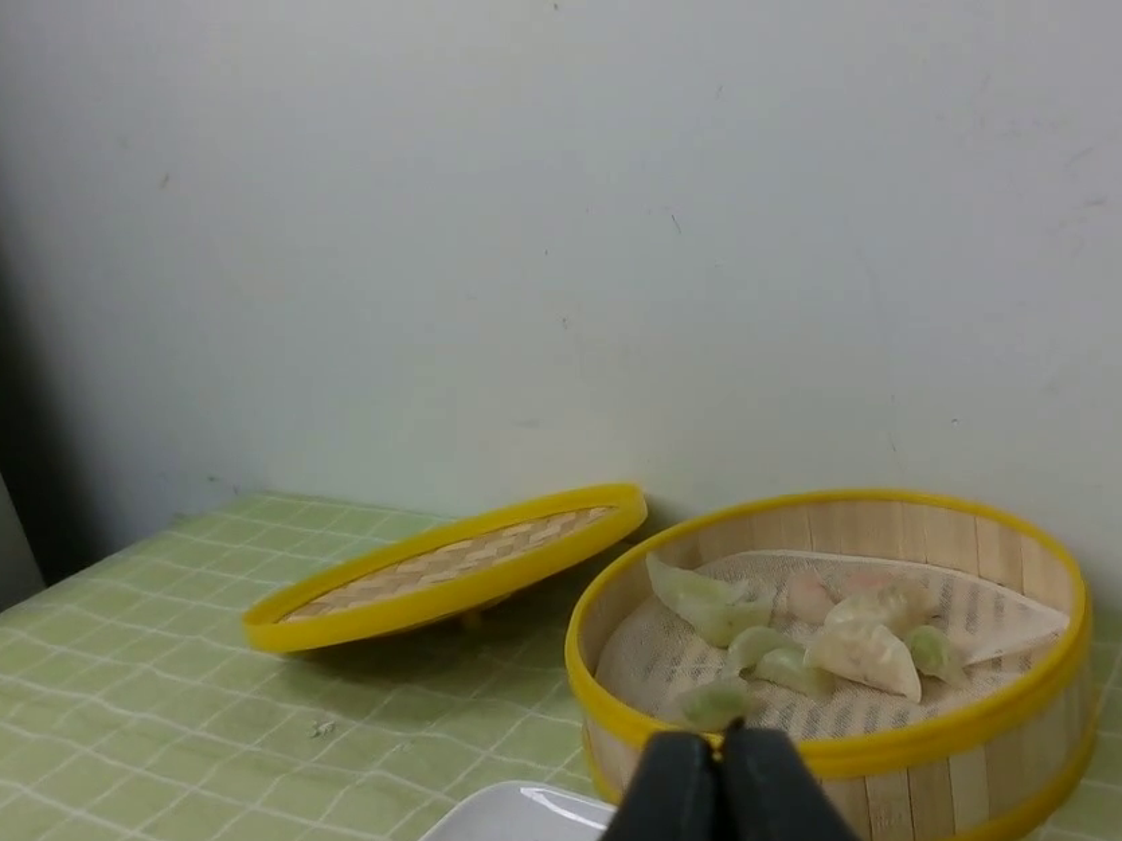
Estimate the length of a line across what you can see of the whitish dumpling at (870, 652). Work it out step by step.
Real span ≈ 5.1 cm
Opposite edges: (819, 636), (916, 668)
Span in pixels = √((916 - 819)² + (668 - 636)²) = 102 px
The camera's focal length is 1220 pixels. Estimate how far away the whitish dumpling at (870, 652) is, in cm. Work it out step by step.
Depth = focal length · real span / span in pixels = 1220 · 5.1 / 102 = 61.0 cm
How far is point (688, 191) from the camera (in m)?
0.727
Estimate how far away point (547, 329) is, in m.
0.831
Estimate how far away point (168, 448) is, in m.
1.145
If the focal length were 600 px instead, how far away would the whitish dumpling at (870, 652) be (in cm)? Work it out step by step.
Depth = focal length · real span / span in pixels = 600 · 5.1 / 102 = 30.0 cm
